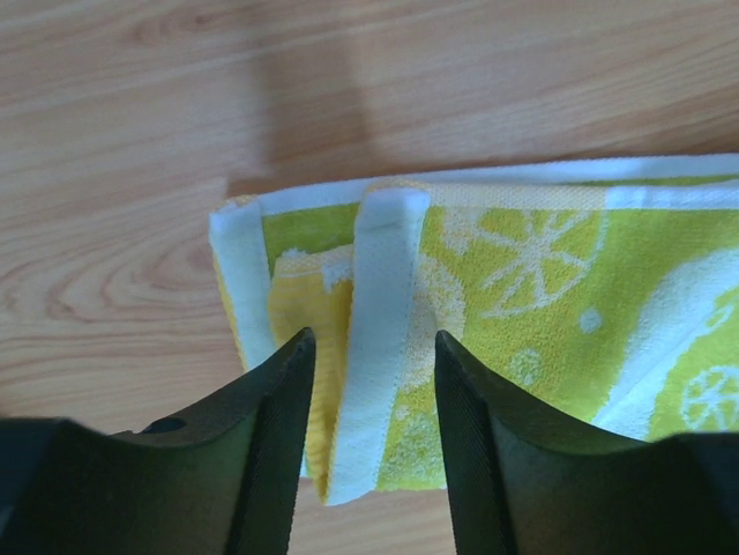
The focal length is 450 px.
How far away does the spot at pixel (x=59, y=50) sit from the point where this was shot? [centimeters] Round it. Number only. 12
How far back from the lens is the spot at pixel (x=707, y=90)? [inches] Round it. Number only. 5
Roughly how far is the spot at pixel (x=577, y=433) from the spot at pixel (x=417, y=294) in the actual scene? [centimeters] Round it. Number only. 8
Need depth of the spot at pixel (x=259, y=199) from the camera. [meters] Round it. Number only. 0.13
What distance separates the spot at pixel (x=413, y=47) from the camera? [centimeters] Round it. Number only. 13
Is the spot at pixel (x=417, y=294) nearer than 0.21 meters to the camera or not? yes
